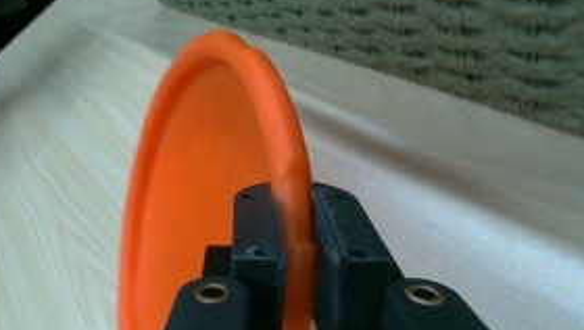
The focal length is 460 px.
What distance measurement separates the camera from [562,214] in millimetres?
162

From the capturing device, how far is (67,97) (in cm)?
37.4

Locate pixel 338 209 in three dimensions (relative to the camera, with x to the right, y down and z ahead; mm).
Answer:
(9, 9, 91)

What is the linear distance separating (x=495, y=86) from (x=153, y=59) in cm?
25.3

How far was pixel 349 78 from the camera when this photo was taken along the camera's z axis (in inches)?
9.63

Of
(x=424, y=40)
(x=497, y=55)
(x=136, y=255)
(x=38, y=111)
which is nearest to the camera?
(x=497, y=55)

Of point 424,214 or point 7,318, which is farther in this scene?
point 7,318

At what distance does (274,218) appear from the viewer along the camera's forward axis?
0.09 m

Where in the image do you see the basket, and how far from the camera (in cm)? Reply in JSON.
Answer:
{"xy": [451, 19], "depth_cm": 17.6}

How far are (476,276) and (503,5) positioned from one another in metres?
0.09

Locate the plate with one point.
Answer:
(207, 195)

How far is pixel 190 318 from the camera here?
6.2 cm

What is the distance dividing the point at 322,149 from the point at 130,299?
0.12 metres

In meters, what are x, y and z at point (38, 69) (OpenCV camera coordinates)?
(-0.257, -0.097, 0.439)

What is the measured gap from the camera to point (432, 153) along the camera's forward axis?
0.646 ft

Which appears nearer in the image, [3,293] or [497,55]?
[497,55]

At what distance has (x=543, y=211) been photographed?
0.17 metres

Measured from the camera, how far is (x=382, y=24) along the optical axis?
0.20 m

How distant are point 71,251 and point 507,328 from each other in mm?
224
